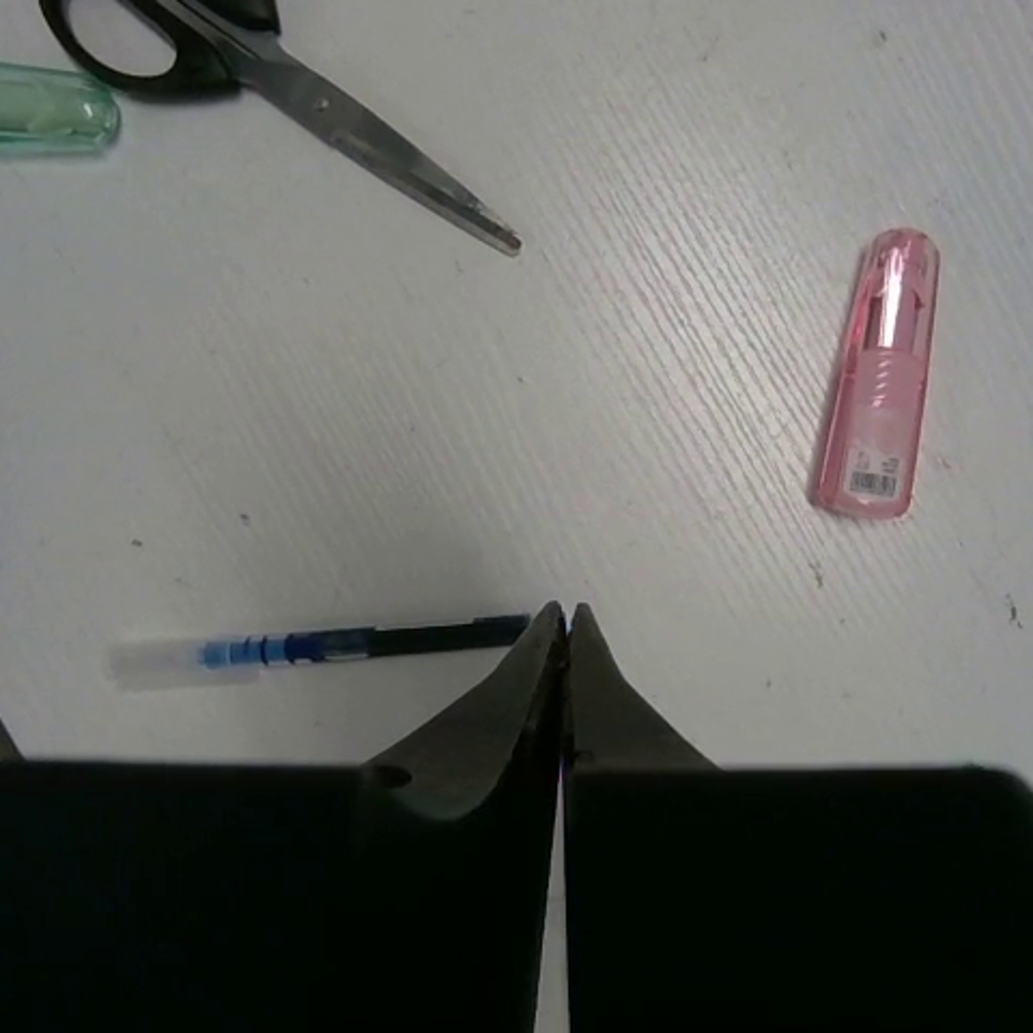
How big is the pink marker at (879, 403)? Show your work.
Actual span: about 8.4 cm
Edges: (858, 514), (914, 231)
Span in the image = sqrt((914 - 858)^2 + (514 - 231)^2) = 288 px
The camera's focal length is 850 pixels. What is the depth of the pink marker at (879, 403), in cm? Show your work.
Distance from the camera = focal length * actual span / span in the image = 850 * 8.4 / 288 = 24.8 cm
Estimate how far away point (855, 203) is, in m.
0.25
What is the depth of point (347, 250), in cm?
25.5
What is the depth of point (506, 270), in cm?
25.5
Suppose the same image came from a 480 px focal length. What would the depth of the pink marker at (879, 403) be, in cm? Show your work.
Distance from the camera = focal length * actual span / span in the image = 480 * 8.4 / 288 = 14.0 cm
